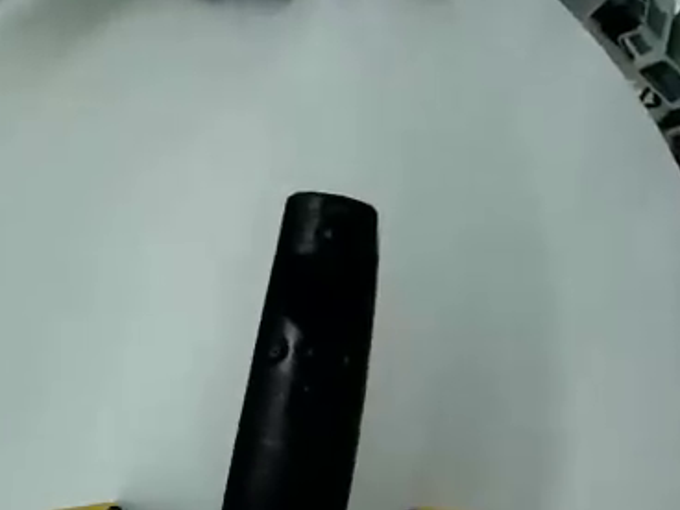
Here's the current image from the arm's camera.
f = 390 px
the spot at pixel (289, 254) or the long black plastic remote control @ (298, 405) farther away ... spot at pixel (289, 254)
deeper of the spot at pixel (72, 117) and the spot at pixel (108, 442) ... spot at pixel (72, 117)
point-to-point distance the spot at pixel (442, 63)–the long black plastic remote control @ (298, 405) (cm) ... 27.0
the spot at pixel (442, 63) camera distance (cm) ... 27.2
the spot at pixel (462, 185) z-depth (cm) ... 20.6
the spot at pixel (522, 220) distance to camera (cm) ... 20.3
